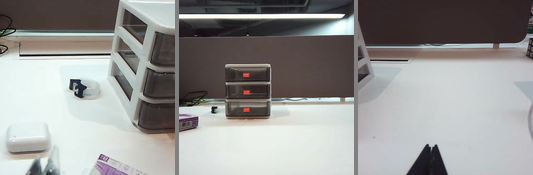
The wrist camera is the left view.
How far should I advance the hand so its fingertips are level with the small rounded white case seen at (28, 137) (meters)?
0.159
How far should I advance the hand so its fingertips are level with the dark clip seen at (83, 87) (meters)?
0.291
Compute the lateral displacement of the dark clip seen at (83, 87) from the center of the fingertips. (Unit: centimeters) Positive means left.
-3.4
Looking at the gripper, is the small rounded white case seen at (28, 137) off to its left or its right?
left
